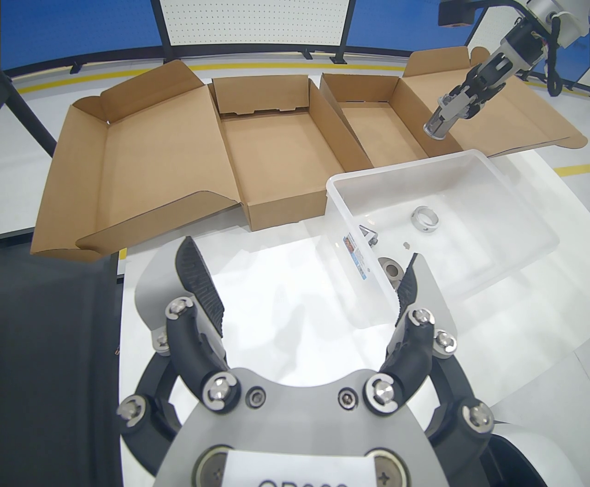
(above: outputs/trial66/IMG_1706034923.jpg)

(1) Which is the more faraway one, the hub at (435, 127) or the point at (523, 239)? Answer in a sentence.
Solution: Comparing the hub at (435, 127) with the point at (523, 239), the object at greater depth is the hub at (435, 127).
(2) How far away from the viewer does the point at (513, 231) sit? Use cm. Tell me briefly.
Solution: The depth at the point at (513, 231) is 32.9 cm.
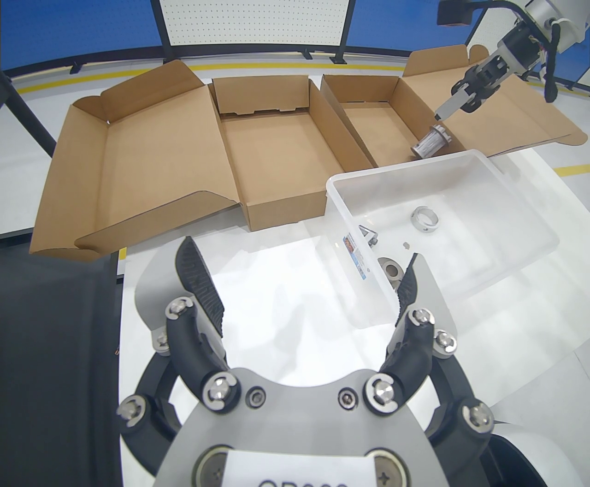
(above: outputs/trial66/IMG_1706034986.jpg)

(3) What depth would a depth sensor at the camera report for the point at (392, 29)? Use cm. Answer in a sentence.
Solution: The point at (392, 29) has a depth from the camera of 162.8 cm.
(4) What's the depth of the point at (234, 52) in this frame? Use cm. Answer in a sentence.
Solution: The point at (234, 52) has a depth from the camera of 152.0 cm.
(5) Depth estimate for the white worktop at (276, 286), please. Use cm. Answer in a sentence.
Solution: The distance from the camera to the white worktop at (276, 286) is 30.8 cm.
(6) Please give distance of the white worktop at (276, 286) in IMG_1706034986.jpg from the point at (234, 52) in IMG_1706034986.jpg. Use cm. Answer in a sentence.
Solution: Going straight from the white worktop at (276, 286) in IMG_1706034986.jpg to the point at (234, 52) in IMG_1706034986.jpg covers 192.6 cm.
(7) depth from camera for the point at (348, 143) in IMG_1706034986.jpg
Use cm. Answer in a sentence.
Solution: The camera sees the point at (348, 143) in IMG_1706034986.jpg at a depth of 38.5 cm.
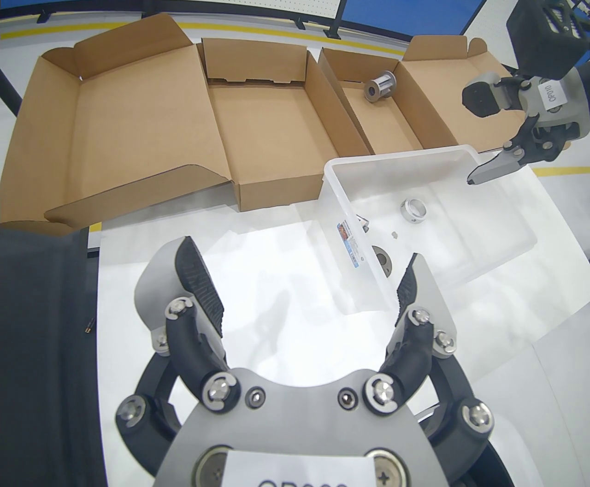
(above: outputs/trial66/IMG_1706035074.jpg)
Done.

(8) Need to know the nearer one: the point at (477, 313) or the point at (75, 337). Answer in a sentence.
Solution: In the depth comparison of the point at (477, 313) and the point at (75, 337), the closer one is the point at (75, 337).
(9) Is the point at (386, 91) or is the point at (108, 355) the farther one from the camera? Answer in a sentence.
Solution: From the camera's viewpoint, the farther of the point at (386, 91) and the point at (108, 355) is the point at (386, 91).
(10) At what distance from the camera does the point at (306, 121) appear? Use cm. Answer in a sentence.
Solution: Along the camera's viewing axis, the point at (306, 121) is 42.6 cm out.
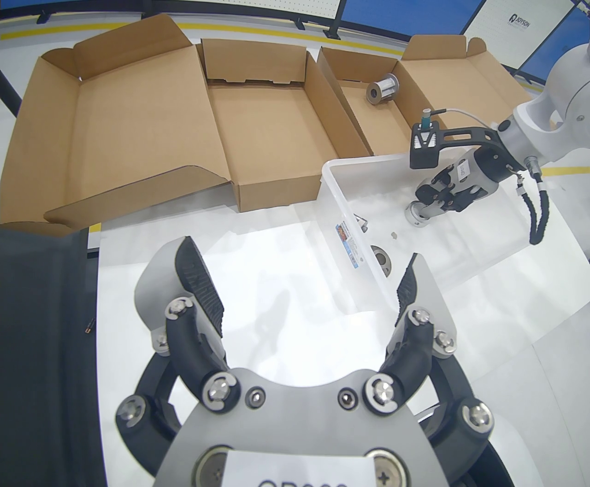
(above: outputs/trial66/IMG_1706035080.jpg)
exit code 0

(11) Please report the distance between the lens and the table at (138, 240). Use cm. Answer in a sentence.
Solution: The distance between the lens and the table at (138, 240) is 28.5 cm.
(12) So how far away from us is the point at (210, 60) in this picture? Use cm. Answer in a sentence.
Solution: The range from the camera to the point at (210, 60) is 38.4 cm.
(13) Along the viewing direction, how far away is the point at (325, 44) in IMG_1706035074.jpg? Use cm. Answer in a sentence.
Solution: The photo places the point at (325, 44) in IMG_1706035074.jpg at a depth of 148.1 cm.
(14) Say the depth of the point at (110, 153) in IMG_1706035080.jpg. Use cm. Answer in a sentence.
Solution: The range from the camera to the point at (110, 153) in IMG_1706035080.jpg is 29.2 cm.
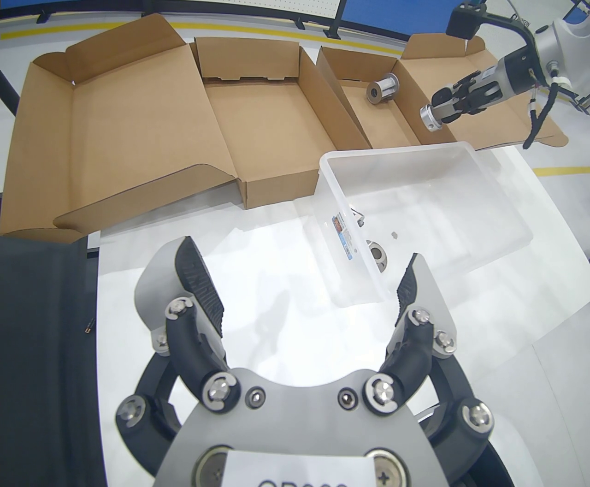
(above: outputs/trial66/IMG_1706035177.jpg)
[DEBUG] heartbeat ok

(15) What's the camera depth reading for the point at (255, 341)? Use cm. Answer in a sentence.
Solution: The photo places the point at (255, 341) at a depth of 26.5 cm.
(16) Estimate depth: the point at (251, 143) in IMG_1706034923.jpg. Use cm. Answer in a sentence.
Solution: Looking through the camera, the point at (251, 143) in IMG_1706034923.jpg is about 43.3 cm away.
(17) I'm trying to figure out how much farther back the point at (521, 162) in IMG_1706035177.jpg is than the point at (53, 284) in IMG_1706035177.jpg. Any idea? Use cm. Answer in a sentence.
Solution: The depth offset of the point at (521, 162) in IMG_1706035177.jpg relative to the point at (53, 284) in IMG_1706035177.jpg is 31.3 cm.
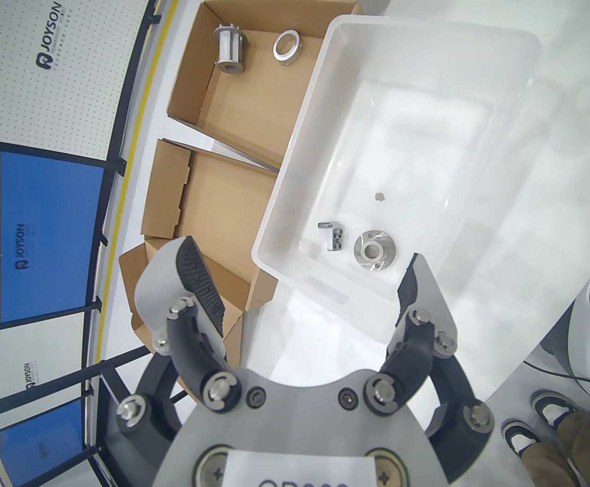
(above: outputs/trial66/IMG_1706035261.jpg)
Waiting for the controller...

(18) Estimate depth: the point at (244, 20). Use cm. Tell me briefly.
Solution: The depth at the point at (244, 20) is 35.7 cm.
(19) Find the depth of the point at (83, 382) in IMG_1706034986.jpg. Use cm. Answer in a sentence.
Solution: Looking through the camera, the point at (83, 382) in IMG_1706034986.jpg is about 24.0 cm away.
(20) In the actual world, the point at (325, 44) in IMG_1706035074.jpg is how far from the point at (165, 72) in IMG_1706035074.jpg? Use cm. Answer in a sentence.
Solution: distance from the point at (325, 44) in IMG_1706035074.jpg to the point at (165, 72) in IMG_1706035074.jpg is roughly 166.8 cm
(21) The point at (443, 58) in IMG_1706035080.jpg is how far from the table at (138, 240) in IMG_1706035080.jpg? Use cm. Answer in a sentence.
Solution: Measured point to point, the table at (138, 240) in IMG_1706035080.jpg and the point at (443, 58) in IMG_1706035080.jpg are 76.6 cm apart.
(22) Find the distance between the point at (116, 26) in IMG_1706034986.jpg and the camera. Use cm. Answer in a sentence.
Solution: The camera sees the point at (116, 26) in IMG_1706034986.jpg at a depth of 116.9 cm.
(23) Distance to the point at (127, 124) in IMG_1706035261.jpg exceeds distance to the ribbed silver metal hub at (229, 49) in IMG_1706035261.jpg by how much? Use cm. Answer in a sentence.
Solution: The camera's distance to the point at (127, 124) in IMG_1706035261.jpg is greater than its distance to the ribbed silver metal hub at (229, 49) in IMG_1706035261.jpg by 24.6 cm.
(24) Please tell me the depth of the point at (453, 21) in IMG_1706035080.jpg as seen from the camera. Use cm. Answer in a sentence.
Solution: The point at (453, 21) in IMG_1706035080.jpg is at a depth of 163.2 cm.
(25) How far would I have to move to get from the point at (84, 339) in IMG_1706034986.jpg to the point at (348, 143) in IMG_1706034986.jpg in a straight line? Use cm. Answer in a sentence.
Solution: Measured in 3D, the distance from the point at (84, 339) in IMG_1706034986.jpg to the point at (348, 143) in IMG_1706034986.jpg is 48.6 cm.
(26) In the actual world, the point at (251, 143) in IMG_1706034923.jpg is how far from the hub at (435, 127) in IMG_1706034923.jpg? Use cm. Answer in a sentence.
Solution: The distance from the point at (251, 143) in IMG_1706034923.jpg to the hub at (435, 127) in IMG_1706034923.jpg is 33.5 cm.
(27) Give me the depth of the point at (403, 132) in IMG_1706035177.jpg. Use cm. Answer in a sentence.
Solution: From the look of it, the point at (403, 132) in IMG_1706035177.jpg is 48.6 cm from the camera.
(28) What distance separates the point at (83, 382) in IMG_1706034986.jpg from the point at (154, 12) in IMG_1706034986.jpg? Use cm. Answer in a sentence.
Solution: Measured point to point, the point at (83, 382) in IMG_1706034986.jpg and the point at (154, 12) in IMG_1706034986.jpg are 188.7 cm apart.
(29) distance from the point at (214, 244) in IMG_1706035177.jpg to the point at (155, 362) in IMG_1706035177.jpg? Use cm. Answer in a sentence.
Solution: A string stretched from the point at (214, 244) in IMG_1706035177.jpg to the point at (155, 362) in IMG_1706035177.jpg would measure 23.1 cm.
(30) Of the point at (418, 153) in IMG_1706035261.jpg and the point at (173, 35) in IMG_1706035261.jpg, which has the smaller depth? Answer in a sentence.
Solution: Of the point at (173, 35) in IMG_1706035261.jpg and the point at (418, 153) in IMG_1706035261.jpg, the one nearer the lens is the point at (418, 153) in IMG_1706035261.jpg.
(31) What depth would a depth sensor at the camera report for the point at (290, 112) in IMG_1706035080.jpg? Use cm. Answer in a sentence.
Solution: The z-distance from the camera to the point at (290, 112) in IMG_1706035080.jpg is 42.7 cm.
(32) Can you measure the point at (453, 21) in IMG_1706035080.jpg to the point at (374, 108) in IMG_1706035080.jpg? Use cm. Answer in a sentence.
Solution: distance from the point at (453, 21) in IMG_1706035080.jpg to the point at (374, 108) in IMG_1706035080.jpg is roughly 225.9 cm
